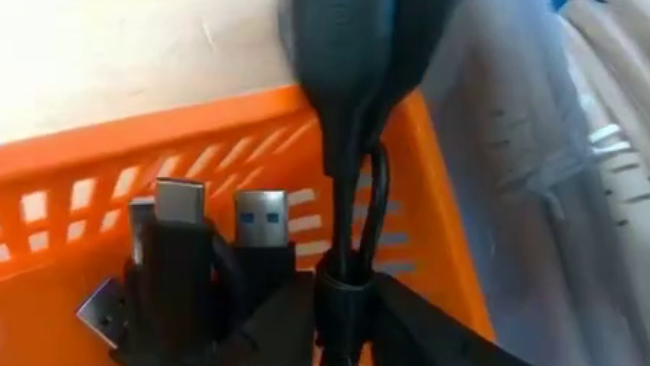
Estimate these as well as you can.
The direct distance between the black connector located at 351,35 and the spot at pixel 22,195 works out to 62 millimeters.
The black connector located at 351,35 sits 87 millimeters from the camera.
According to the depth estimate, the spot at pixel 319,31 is 90 millimeters from the camera.
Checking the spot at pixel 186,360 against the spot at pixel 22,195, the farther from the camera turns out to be the spot at pixel 186,360.
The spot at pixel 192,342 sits 94 millimeters from the camera.
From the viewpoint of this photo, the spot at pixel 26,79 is 105 millimeters away.
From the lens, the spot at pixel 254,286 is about 99 millimeters away.
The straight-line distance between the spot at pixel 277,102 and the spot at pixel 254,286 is 39 millimeters.
